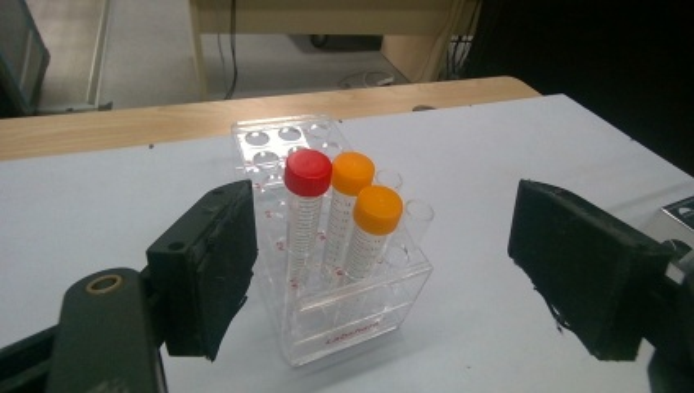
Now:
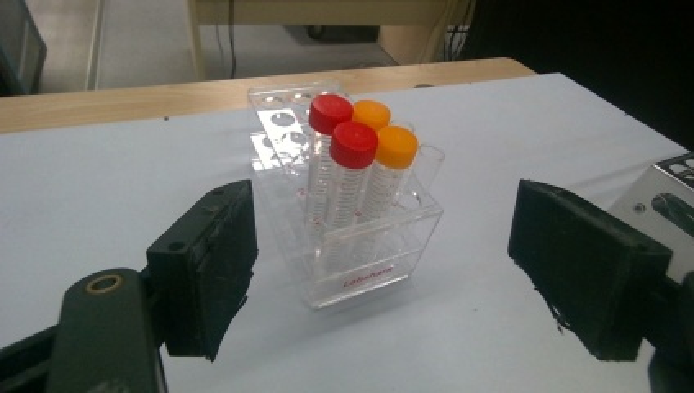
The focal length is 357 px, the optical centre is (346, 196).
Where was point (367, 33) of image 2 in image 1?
[371, 41]
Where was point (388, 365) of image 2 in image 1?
out of view
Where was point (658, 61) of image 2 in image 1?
[664, 78]
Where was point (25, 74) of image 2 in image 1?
[26, 81]
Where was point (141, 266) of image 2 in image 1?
hidden
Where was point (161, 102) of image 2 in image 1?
[149, 126]
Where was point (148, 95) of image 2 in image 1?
[136, 118]
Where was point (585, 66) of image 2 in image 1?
[589, 81]
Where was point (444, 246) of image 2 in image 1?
[437, 291]
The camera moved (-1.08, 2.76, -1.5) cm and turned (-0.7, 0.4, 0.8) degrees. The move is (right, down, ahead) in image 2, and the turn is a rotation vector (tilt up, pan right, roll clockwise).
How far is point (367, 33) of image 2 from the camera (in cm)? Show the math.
In image 1: (371, 41)
Lens distortion: small
With the camera's turn undone = (371, 41) rotated by (0.7, -0.4, -0.8) degrees = (366, 36)
Parallax in y = 36 - 33 = 3 px, too small to triangulate
Estimated depth ≈ 244.3 cm
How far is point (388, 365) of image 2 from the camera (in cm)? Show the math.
In image 1: out of view, so can't triangulate
Estimated depth ≈ 21.2 cm
